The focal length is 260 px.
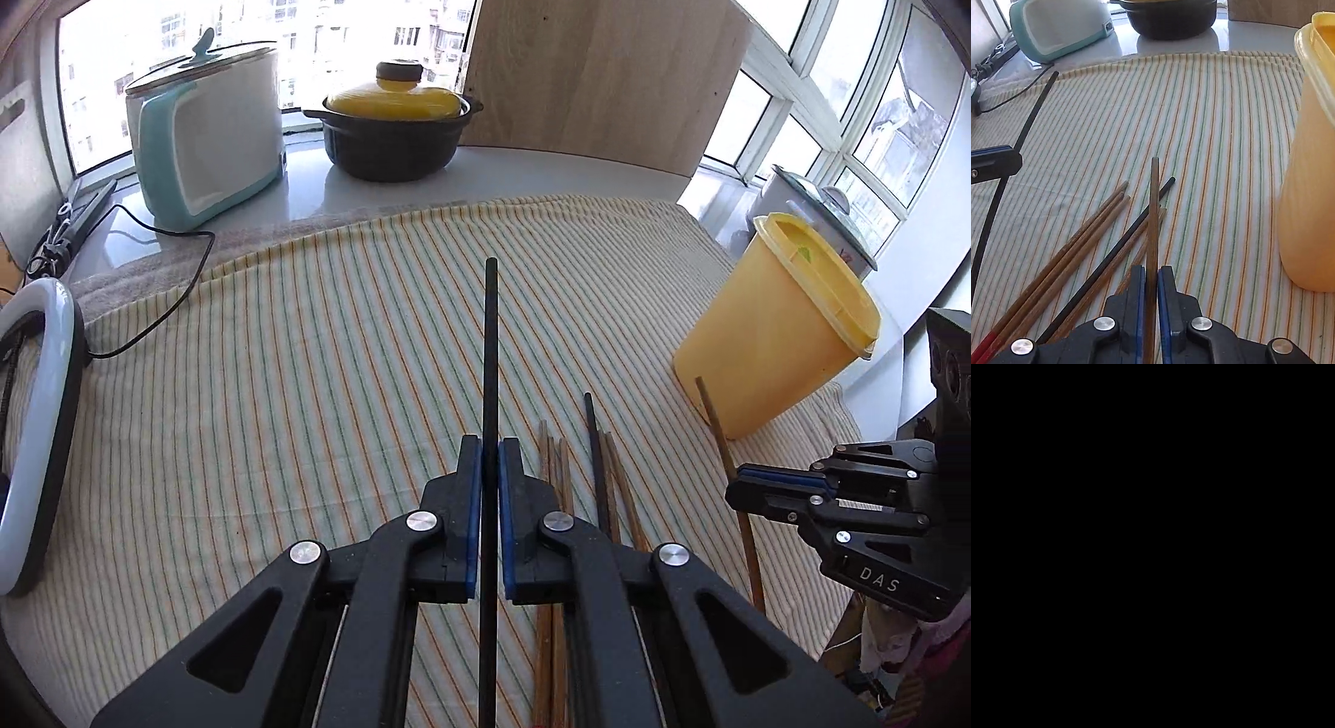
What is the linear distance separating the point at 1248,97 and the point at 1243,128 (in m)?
0.050

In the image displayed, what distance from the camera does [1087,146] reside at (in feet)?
0.850

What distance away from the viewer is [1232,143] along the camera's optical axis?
0.228 metres

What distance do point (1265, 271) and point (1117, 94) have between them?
24.9cm

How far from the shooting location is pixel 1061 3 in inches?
13.34

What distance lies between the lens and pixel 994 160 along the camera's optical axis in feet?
0.487

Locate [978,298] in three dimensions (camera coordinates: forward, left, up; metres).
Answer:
(0.180, 0.158, -0.102)

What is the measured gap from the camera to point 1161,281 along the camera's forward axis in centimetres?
10.3

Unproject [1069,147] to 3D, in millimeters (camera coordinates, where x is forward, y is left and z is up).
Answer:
(264, 87, 37)

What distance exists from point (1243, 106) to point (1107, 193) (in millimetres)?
163

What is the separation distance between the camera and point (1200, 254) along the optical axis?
177mm

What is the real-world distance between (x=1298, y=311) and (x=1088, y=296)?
0.478 feet

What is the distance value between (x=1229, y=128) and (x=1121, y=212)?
128mm

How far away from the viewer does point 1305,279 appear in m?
0.134

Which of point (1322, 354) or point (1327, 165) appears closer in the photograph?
point (1327, 165)

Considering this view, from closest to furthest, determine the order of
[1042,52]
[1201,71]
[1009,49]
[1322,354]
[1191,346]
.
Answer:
[1191,346]
[1322,354]
[1201,71]
[1042,52]
[1009,49]

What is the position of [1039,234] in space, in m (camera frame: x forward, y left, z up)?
(0.209, 0.098, -0.045)

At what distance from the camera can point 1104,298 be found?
0.169 metres

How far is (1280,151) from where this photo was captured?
215 mm

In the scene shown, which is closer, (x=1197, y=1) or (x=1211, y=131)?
(x=1211, y=131)

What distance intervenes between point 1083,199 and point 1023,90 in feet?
0.799

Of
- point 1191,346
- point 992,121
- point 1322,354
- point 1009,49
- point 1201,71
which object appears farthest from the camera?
point 1009,49

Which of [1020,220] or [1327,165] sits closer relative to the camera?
[1327,165]
